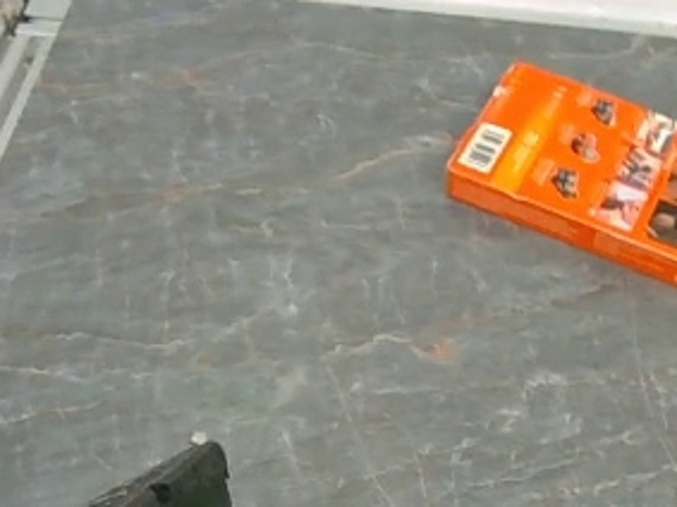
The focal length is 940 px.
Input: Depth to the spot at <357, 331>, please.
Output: Around 19.5 inches
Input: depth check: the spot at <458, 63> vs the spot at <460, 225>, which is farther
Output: The spot at <458, 63>
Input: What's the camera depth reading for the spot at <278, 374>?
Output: Around 19.0 inches
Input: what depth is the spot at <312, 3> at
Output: Around 25.9 inches
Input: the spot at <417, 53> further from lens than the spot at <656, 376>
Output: Yes
